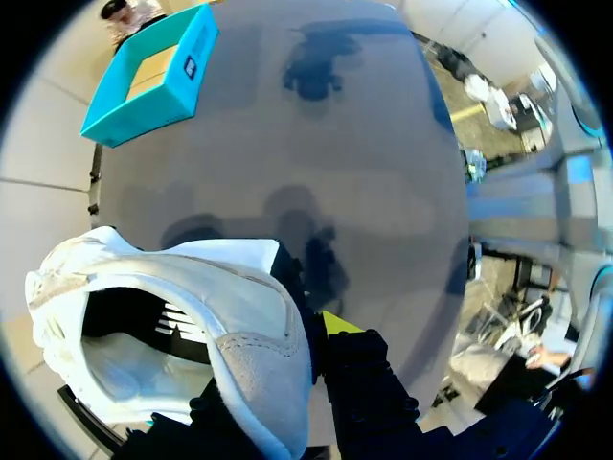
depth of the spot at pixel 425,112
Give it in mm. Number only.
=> 371
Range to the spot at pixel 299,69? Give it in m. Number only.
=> 0.354
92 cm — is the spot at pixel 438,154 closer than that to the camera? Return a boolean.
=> true
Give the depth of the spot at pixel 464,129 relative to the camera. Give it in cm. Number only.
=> 118.7
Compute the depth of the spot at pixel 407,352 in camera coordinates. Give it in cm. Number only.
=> 39.2
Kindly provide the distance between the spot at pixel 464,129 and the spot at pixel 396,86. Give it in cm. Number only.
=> 153.7
